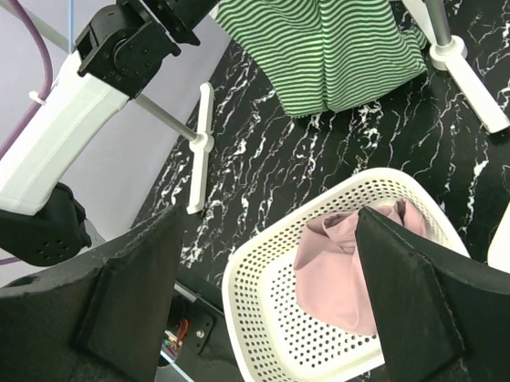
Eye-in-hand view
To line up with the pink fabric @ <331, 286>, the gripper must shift right.
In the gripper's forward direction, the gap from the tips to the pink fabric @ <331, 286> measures 12.0 centimetres.
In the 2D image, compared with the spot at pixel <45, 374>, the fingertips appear higher.
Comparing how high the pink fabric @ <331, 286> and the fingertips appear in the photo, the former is lower.
